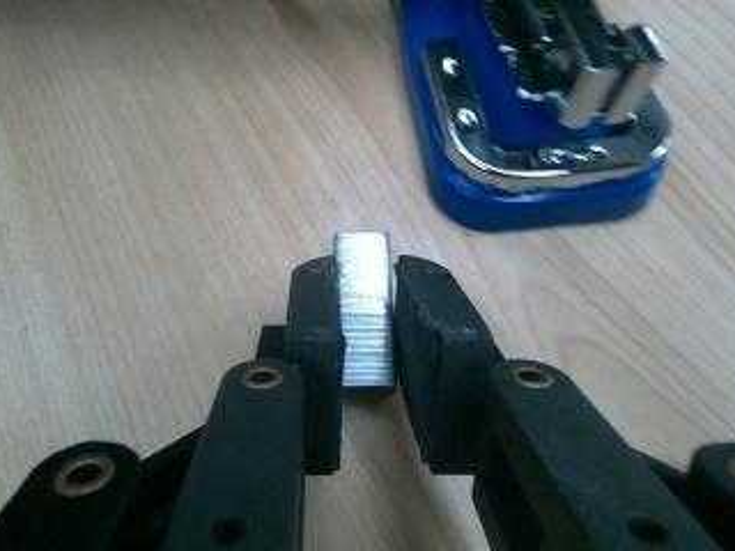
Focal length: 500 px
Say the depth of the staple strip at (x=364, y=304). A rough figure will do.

4 inches

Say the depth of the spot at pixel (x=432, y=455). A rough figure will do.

3 inches

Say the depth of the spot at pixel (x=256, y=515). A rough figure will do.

2 inches

